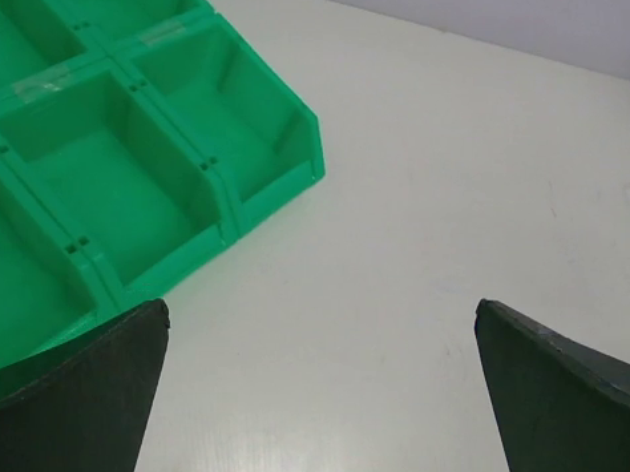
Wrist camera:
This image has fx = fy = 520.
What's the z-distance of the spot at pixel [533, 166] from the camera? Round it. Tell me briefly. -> The spot at pixel [533, 166] is at a depth of 70 centimetres.
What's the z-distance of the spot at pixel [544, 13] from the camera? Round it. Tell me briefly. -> The spot at pixel [544, 13] is at a depth of 75 centimetres.
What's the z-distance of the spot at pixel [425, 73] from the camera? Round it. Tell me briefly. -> The spot at pixel [425, 73] is at a depth of 70 centimetres.
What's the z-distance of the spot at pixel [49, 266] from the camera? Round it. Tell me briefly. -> The spot at pixel [49, 266] is at a depth of 41 centimetres.
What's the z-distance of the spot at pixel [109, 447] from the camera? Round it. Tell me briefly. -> The spot at pixel [109, 447] is at a depth of 11 centimetres.
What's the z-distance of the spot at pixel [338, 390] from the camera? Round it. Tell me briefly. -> The spot at pixel [338, 390] is at a depth of 47 centimetres.
